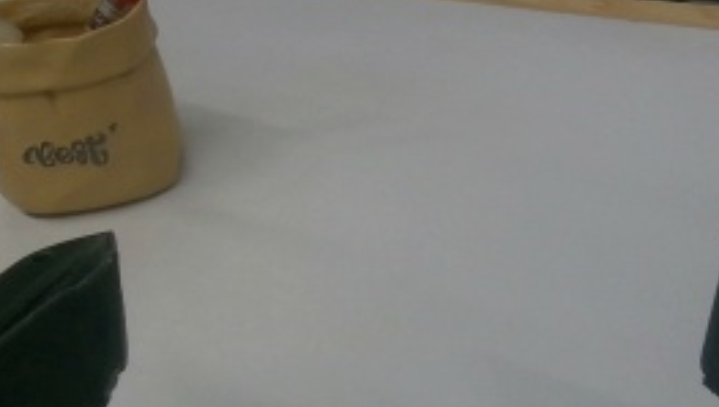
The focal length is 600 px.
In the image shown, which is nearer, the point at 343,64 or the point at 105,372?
the point at 105,372

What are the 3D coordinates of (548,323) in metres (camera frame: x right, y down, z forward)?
(0.061, 0.039, 0.191)

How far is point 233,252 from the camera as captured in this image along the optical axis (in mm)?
229

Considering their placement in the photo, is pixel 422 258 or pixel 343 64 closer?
pixel 422 258

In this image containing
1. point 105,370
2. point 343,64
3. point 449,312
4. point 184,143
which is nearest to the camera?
point 105,370

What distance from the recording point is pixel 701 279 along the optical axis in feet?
0.660

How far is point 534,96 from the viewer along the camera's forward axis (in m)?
0.308

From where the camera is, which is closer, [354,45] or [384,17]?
[354,45]

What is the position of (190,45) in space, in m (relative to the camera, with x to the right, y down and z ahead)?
(-0.113, -0.106, 0.399)

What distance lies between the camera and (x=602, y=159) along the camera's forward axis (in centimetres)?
26.1

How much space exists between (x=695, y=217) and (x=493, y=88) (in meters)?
0.126

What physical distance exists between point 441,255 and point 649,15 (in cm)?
31.6

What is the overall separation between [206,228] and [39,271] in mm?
172

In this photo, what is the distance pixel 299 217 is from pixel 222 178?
0.048 m

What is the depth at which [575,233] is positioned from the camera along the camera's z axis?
225mm

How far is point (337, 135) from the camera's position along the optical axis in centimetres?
29.3

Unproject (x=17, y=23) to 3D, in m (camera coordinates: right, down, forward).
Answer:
(-0.148, -0.078, 0.256)

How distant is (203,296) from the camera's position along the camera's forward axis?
212mm

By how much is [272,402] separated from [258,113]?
0.587 ft

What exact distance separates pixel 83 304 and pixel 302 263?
14.9 cm

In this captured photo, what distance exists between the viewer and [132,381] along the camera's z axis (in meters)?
0.185

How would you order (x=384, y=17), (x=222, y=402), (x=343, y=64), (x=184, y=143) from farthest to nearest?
(x=384, y=17) → (x=343, y=64) → (x=184, y=143) → (x=222, y=402)

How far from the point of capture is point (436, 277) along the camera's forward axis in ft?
0.695
